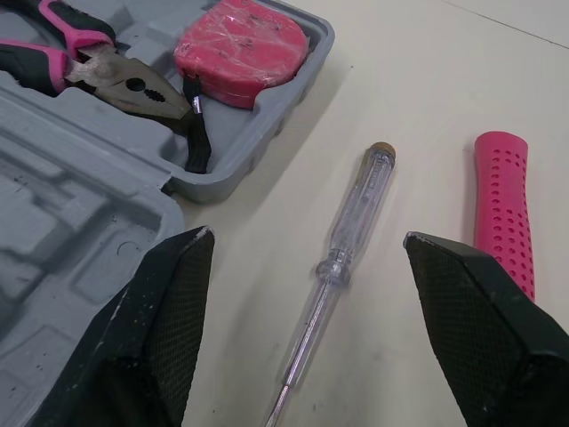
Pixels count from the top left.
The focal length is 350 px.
Next, the distance between the surface at column 502, row 342 and the pink dotted handle located at column 504, row 209.
=> Approximately 10.5 cm.
Next, the distance between the surface at column 94, row 112 and the surface at column 232, row 56.
=> Approximately 6.5 cm.
Next, the distance between the surface at column 135, row 310 and the surface at column 206, row 134.
=> Approximately 10.4 cm.
Next, the distance between the surface at column 269, row 157 and the surface at column 148, row 229.
=> Approximately 6.3 cm.
Is the surface at column 502, row 342 at a shallower depth than the pink dotted handle located at column 504, row 209? (yes/no)
=> Yes.
